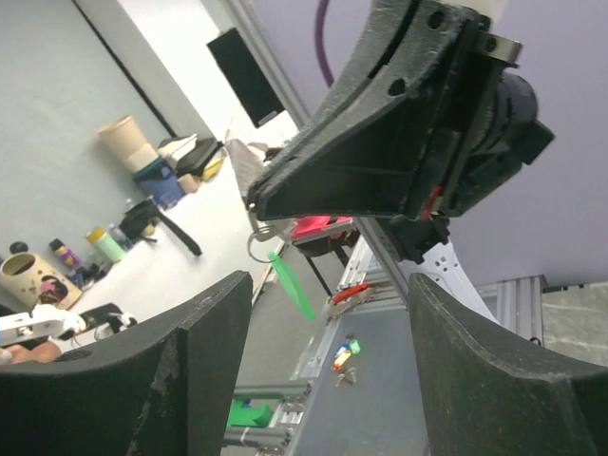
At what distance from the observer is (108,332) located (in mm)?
1081

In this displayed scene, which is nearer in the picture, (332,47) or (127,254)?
(332,47)

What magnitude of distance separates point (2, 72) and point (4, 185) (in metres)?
0.687

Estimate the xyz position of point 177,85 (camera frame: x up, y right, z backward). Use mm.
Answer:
(1050, -922, -3116)

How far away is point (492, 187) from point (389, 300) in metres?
0.780

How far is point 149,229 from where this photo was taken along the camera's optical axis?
8.759 feet

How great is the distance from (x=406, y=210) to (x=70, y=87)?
3.161m

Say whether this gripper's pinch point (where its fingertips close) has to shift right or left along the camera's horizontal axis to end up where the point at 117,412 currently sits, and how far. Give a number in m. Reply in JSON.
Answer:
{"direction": "left", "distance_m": 0.037}

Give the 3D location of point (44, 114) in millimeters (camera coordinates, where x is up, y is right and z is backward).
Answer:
(691, -1571, -2650)

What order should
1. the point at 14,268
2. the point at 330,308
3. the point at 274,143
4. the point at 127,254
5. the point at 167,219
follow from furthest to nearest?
the point at 167,219
the point at 127,254
the point at 14,268
the point at 274,143
the point at 330,308

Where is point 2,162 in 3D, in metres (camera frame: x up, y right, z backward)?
(0.359, -1.650, -2.420)

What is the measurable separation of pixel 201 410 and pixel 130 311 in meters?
2.597

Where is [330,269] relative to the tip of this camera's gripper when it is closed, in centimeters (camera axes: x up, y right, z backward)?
(-21.1, 14.0, -213.7)

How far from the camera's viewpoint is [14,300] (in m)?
2.217

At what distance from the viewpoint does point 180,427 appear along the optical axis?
0.088 metres

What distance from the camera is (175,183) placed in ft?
9.798

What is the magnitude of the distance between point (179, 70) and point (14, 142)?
119.0 centimetres

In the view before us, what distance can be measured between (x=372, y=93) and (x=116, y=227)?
273.2 centimetres

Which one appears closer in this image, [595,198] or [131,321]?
[595,198]

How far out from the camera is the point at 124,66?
317.5cm

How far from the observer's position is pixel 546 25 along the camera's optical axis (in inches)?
22.67

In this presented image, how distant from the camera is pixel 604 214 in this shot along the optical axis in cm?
69.9

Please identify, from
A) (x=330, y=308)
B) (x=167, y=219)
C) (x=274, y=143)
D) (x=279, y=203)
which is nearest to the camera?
(x=279, y=203)

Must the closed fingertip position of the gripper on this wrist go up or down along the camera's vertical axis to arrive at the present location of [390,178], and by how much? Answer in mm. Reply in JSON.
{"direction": "up", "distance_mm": 44}

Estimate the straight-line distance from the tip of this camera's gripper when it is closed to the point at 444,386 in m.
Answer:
0.065

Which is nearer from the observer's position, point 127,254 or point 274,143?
point 274,143

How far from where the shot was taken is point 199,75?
129.72 inches
